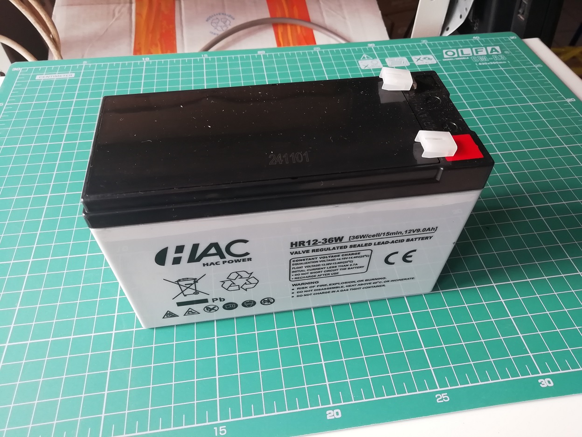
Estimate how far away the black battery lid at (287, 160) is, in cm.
18.0
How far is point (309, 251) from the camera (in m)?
0.183
